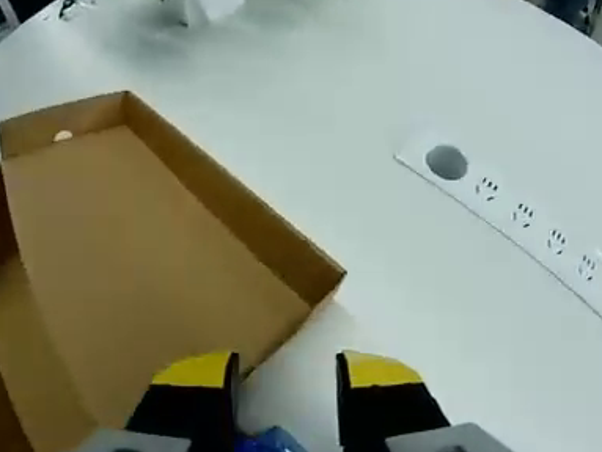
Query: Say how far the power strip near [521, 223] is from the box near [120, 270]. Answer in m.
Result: 0.314 metres or so.
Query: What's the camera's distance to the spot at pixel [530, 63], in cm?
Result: Roughly 35.3 centimetres.
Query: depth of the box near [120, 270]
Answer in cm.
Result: I'd say 19.1 centimetres.
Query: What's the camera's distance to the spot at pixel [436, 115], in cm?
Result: Somewhere near 30.9 centimetres.
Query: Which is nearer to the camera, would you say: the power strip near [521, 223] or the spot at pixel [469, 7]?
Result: Closer: the power strip near [521, 223]
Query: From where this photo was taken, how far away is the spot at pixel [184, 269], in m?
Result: Close to 0.211 metres.
